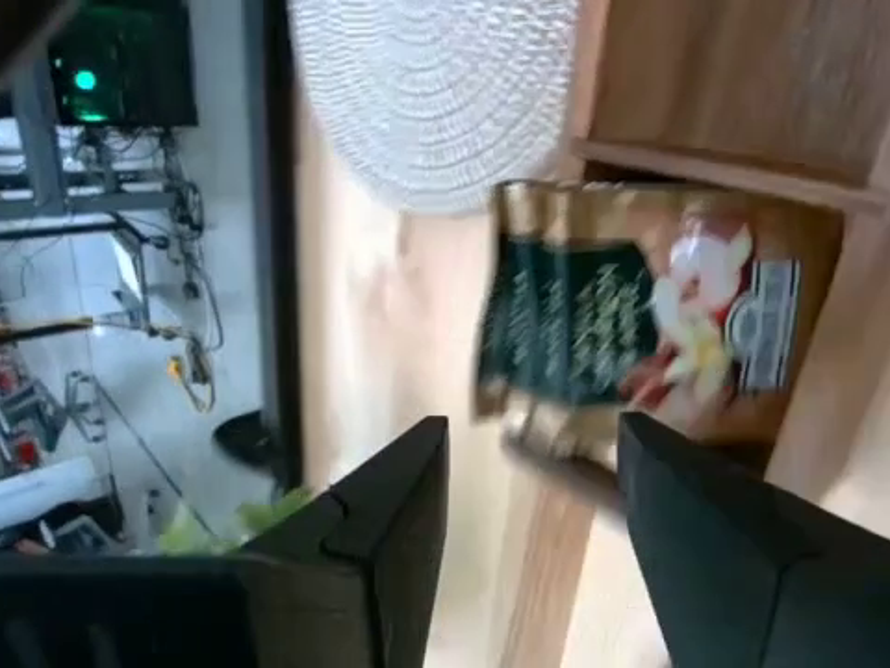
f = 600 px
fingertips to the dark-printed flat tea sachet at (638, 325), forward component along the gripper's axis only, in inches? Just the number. 1.7
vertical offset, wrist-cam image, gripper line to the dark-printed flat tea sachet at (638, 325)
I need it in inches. 0.3 up
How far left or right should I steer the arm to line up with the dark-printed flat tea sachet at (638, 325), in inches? 1.1 right
